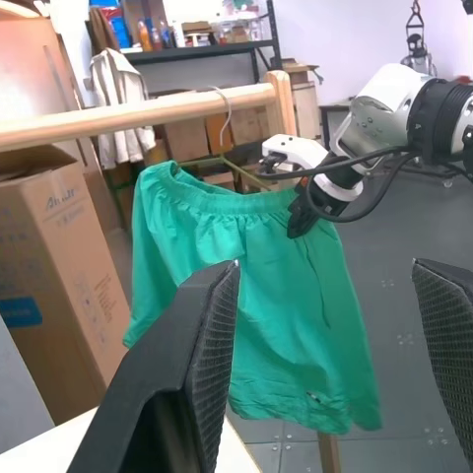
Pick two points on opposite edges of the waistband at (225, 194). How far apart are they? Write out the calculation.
Real size ≈ 17.2 cm
Edge pixels: (158, 179), (285, 209)
Size in the image = √((285 - 158)² + (209 - 179)²) = 130 px
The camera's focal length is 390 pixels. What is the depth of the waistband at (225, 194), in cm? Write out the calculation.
Distance = focal length × real size / size in the image = 390 × 17.2 / 130 = 51.6 cm
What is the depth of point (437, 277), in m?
0.090
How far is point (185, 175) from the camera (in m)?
0.521
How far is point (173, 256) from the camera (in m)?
0.502
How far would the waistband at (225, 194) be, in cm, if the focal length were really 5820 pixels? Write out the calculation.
Distance = focal length × real size / size in the image = 5820 × 17.2 / 130 = 770.0 cm
